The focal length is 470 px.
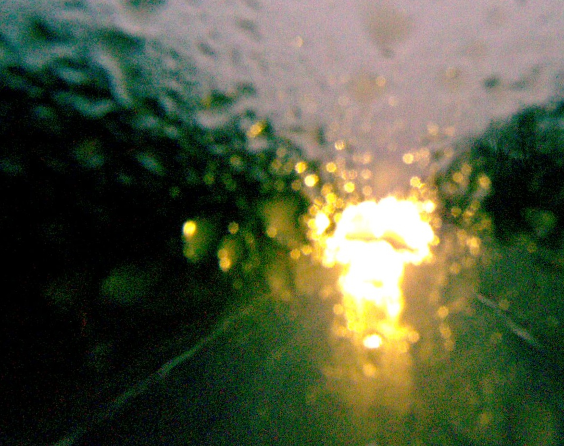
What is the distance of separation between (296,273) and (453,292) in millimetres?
5418

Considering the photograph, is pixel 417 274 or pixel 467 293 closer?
pixel 467 293

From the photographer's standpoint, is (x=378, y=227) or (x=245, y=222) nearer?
(x=378, y=227)

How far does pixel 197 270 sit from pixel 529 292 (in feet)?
41.2

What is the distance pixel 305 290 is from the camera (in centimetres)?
1003

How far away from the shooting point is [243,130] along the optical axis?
63.1 metres

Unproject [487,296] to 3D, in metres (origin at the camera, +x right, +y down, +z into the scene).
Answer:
(3.83, 1.39, 8.33)

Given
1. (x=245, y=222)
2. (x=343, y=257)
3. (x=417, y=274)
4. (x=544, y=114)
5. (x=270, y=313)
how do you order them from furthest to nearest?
(x=544, y=114), (x=245, y=222), (x=417, y=274), (x=270, y=313), (x=343, y=257)

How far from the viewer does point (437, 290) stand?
8.96 m

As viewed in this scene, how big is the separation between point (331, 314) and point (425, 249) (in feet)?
38.7

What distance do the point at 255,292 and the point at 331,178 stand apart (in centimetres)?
5963

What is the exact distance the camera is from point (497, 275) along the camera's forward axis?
1054 centimetres

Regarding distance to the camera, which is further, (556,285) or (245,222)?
(245,222)

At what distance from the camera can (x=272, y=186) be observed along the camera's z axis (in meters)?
32.1

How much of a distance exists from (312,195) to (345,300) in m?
38.5

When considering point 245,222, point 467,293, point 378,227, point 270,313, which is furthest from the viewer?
point 245,222

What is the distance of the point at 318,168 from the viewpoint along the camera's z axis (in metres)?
66.6

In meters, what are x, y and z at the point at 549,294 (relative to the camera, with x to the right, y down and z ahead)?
(4.90, 1.34, 7.95)

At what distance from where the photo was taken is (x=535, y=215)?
97.5ft

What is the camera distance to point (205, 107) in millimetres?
51929

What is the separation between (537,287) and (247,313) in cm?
566

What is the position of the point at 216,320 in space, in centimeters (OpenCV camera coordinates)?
(-99, 159, 812)

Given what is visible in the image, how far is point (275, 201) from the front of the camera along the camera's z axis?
31.4 metres
